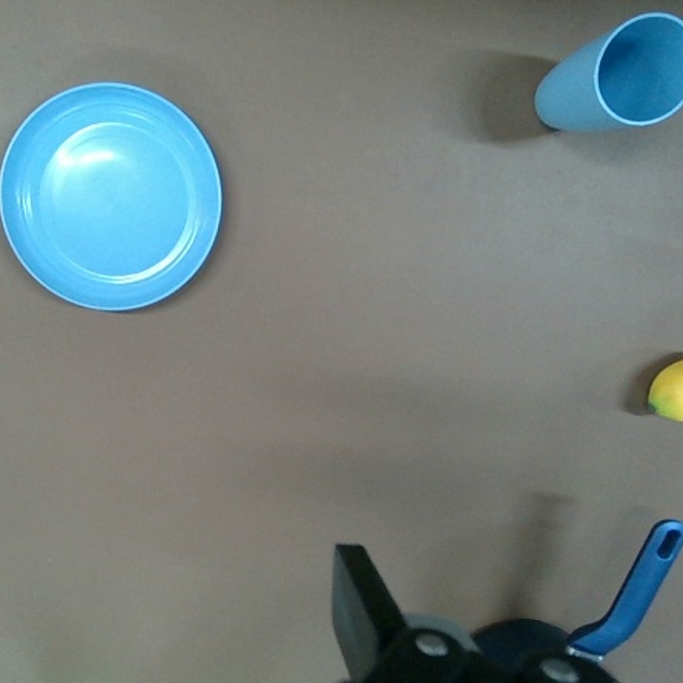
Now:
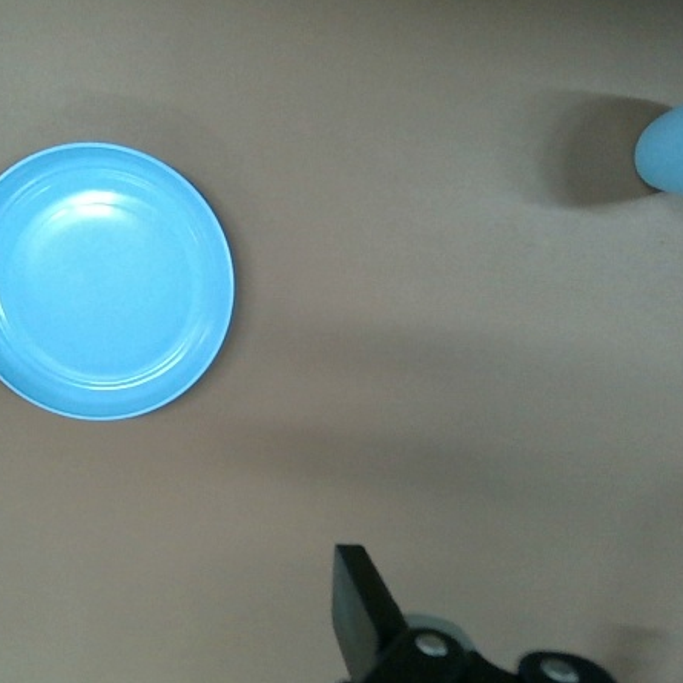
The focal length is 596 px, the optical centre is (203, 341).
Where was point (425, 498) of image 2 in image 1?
[377, 382]
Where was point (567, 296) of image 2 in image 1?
[486, 214]
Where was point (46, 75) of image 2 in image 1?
[73, 31]
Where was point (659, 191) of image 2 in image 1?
[555, 129]
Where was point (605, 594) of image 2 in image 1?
[523, 465]
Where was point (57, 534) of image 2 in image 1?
[74, 415]
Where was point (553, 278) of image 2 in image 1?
[474, 199]
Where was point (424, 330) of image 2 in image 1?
[373, 241]
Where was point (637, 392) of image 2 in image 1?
[543, 293]
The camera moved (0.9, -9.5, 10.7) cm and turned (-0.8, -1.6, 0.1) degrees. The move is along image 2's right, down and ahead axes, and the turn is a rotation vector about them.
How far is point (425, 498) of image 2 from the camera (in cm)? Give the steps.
Match in image 1: (377, 382)
Lens distortion: small
Without the rotation = (377, 382) rotated by (0.8, 1.6, -0.1) degrees = (395, 374)
Shift in y = 374 - 498 = -124 px
Pixels from centre = 374 - 341 = 33 px
Depth = (focal length * move down - pixels from centre * move ahead) / shift = (596 * (-9.5) - 33 * 10.7) / (-124) = (-5662 - 353.1) / (-124) = -6015.1 / (-124) = 48.5 cm
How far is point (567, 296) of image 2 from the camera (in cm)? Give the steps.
Match in image 1: (486, 214)
Lens distortion: small
Without the rotation = (486, 214) rotated by (0.8, 1.6, -0.1) degrees = (507, 203)
Shift in y = 203 - 296 = -93 px
Pixels from centre = 203 - 341 = -138 px
Depth = (focal length * move down - pixels from centre * move ahead) / shift = (596 * (-9.5) - (-138) * 10.7) / (-93) = (-5662 - (-1476.6)) / (-93) = -4185.4 / (-93) = 45.0 cm
